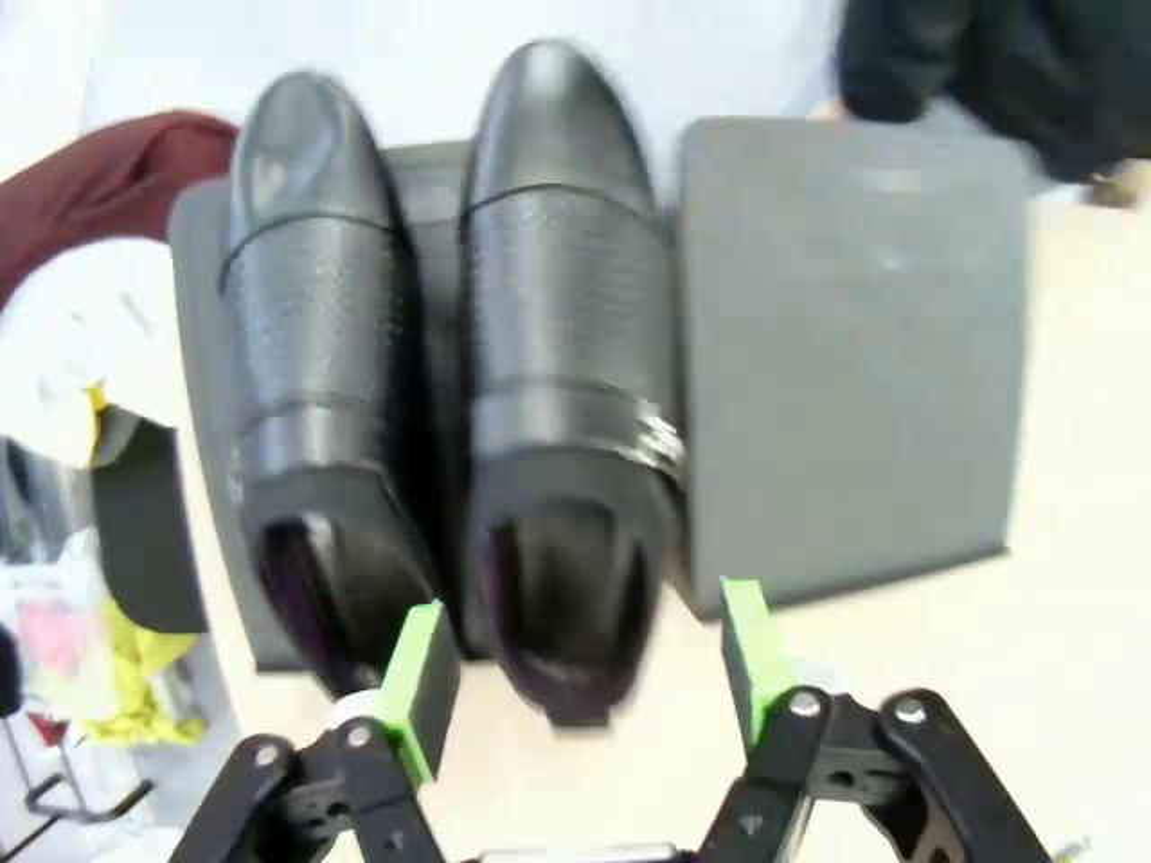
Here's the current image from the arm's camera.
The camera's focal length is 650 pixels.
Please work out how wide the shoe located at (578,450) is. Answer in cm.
roughly 7.4 cm
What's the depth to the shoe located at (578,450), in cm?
roughly 20.4 cm
